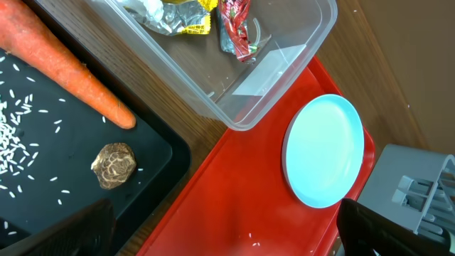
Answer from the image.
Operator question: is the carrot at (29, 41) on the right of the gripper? No.
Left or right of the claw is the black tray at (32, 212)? For the black tray at (32, 212), it's left.
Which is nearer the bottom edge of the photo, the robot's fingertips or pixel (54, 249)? Pixel (54, 249) is closer to the bottom edge than the robot's fingertips.
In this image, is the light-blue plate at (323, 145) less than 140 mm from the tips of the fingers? No.
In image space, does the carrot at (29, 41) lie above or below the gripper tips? The carrot at (29, 41) appears above the gripper tips in the picture.
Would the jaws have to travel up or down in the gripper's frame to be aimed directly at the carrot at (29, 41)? In the tool frame, the vertical direction toward the carrot at (29, 41) is up.
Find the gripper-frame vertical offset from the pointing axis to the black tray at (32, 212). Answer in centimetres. The TCP, moving up or down in the gripper frame to center on the black tray at (32, 212), needs to go 9.3 cm down.
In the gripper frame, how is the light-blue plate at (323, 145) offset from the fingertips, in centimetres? Move 16.2 cm to the right, 12.6 cm down and 27.0 cm forward.
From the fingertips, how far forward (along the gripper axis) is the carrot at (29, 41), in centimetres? Close to 11.8 cm.
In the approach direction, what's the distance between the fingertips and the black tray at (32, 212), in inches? That'd be 3.4 in.
